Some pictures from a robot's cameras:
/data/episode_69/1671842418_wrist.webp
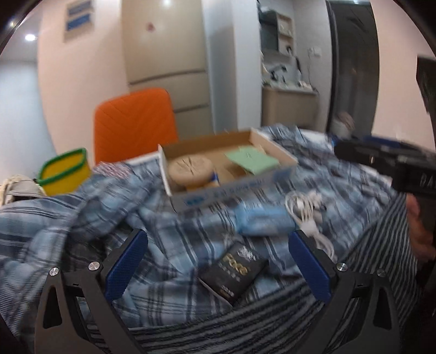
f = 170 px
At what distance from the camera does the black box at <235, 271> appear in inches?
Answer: 5.9
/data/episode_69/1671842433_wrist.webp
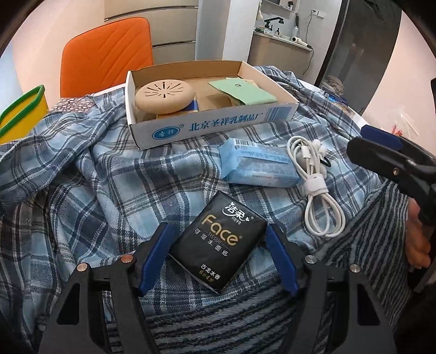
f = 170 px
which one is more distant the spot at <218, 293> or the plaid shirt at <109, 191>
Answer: plaid shirt at <109, 191>
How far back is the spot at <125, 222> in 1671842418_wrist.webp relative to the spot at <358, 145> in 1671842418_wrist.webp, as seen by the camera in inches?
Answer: 4.8
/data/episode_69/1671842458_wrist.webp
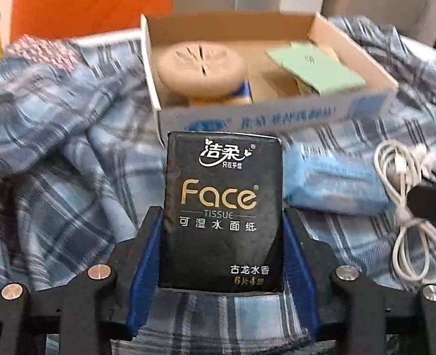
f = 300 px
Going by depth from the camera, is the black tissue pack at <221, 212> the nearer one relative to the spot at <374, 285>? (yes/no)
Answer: no
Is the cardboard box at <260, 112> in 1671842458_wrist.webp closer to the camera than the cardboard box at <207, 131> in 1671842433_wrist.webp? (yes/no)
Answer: no
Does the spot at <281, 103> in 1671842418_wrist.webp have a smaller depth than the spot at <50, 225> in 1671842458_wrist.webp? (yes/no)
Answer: no
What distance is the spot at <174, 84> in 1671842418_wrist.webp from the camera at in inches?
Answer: 35.2
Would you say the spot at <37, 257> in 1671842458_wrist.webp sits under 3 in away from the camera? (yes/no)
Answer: no
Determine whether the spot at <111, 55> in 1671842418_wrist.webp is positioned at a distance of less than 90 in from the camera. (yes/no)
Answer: yes
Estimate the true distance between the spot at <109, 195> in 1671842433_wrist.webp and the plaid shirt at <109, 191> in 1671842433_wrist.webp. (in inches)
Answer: 0.2
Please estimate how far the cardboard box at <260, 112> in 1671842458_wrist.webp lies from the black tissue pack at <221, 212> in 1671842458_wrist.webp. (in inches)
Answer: 5.6
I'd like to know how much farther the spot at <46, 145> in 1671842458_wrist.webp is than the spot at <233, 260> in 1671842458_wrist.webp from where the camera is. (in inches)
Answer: 2.8
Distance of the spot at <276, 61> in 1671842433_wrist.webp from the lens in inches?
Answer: 45.4
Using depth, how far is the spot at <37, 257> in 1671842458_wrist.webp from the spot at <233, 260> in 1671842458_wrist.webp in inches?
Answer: 4.5
